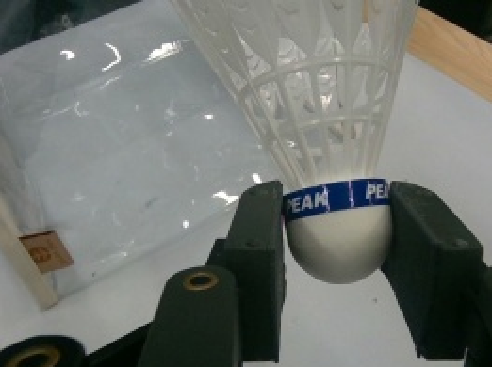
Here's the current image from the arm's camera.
If a waterline drawn on the image rose steadily from its bottom edge, which of the white plastic shuttlecock or the small tag at pixel 49,251 would it reach first?
The small tag
Which side of the frame, right or left, would you cut away to lose the white plastic shuttlecock while keeping the small tag at pixel 49,251?
Right
If I add a logo on one half, which half makes it overlap the white plastic shuttlecock, left or right?
Right
If a depth map placed the small tag at pixel 49,251 at the distance where the white plastic shuttlecock really is, would the mapped distance for the small tag at pixel 49,251 be too low or too high?
Too low
